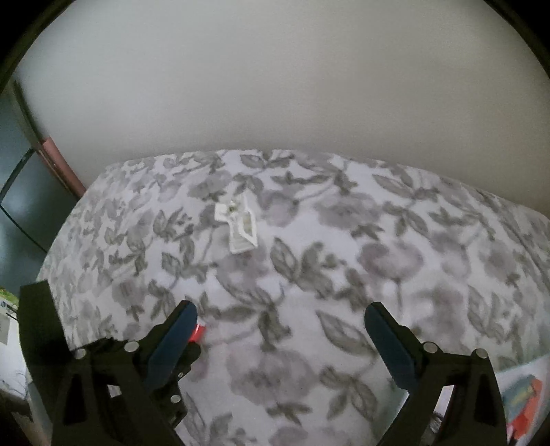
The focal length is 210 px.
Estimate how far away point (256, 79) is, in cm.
25.9
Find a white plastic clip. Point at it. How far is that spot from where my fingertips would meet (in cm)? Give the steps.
Where the fingertips would meet: at (280, 299), depth: about 12.9 cm
White plastic clip: at (243, 237), depth: about 22.3 cm
Forward = object depth - fingertip depth = 22.3 - 12.9 = 9.4 cm
Right of the fingertips: about -3.9 cm
Down from the fingertips: about -4.1 cm
Total distance = sqrt(forward^2 + right^2 + down^2) = sqrt(9.4^2 + (-3.9)^2 + (-4.1)^2) = 11.0 cm
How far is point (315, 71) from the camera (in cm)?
22.5
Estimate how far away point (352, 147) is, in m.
0.304
